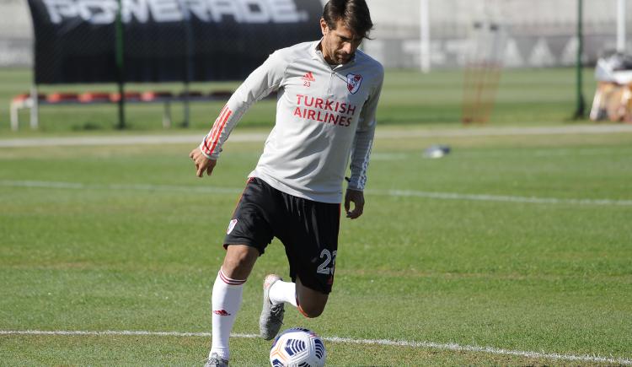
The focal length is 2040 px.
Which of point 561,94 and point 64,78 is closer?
point 64,78

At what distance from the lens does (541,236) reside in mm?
20281

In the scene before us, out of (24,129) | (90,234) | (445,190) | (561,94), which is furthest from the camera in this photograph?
(561,94)

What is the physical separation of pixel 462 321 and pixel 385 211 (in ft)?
34.5

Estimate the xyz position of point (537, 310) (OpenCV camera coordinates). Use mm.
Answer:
(1545, 888, 14258)

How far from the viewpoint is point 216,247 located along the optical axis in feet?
64.6

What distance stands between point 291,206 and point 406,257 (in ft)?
23.8

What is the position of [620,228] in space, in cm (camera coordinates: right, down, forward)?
(312, 46, 2091)

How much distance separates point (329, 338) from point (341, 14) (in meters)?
2.65

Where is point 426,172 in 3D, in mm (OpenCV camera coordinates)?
(1704, -168, 31406)

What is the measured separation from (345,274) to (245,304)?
2.30 m

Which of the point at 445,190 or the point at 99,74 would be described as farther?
the point at 99,74

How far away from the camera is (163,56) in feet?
171

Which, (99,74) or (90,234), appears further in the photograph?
(99,74)

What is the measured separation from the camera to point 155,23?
51562 millimetres

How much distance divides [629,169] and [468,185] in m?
3.87

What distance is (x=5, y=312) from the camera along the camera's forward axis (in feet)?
46.4

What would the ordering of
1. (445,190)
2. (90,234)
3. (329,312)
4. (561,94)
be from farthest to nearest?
(561,94) > (445,190) > (90,234) > (329,312)

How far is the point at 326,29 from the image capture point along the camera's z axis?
11.1 metres

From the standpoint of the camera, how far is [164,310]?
1444cm

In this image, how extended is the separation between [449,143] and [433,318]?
27738 millimetres

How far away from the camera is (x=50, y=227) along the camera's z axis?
2194 centimetres

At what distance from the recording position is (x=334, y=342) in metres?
12.6
